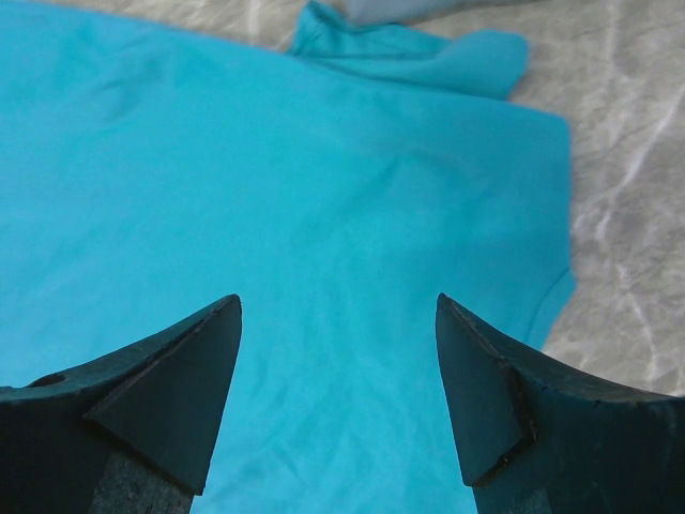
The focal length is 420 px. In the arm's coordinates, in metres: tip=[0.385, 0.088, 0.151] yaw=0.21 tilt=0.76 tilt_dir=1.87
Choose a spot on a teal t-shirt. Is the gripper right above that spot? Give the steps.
Teal t-shirt: at (346, 179)
Spot straight below the gripper: (363, 257)
Error right in the image ≈ -0.012 m
Error up in the image ≈ 0.052 m
Image right, in the arm's axes = (cos(yaw), sin(yaw)) = (cos(0.21), sin(0.21)) = (0.978, 0.208)
Image up, in the arm's axes = (-sin(yaw), cos(yaw)) = (-0.208, 0.978)
Move = error right * image right + error up * image up = -0.012 * (0.978, 0.208) + 0.052 * (-0.208, 0.978) = (-0.023, 0.048) m
Goal = tip + move = (0.385, 0.088) + (-0.023, 0.048) = (0.362, 0.136) m
Length of the move = sqrt((-0.023)^2 + 0.048^2) = 0.053 m
Lined up (within 0.02 m)? 0.053 >= 0.02, so no
